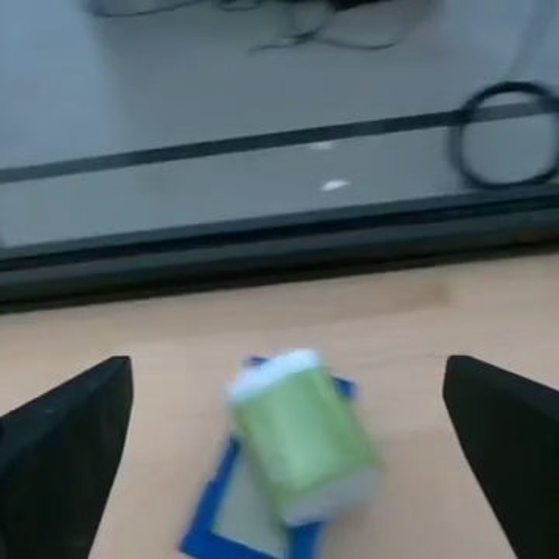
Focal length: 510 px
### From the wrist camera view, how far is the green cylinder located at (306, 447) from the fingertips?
2.2 cm

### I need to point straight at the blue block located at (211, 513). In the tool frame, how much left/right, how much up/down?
left: 1.8 cm; down: 5.4 cm

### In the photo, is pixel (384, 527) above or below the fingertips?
below

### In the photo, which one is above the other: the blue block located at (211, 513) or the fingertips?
the fingertips

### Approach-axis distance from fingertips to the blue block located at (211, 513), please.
1.5 cm

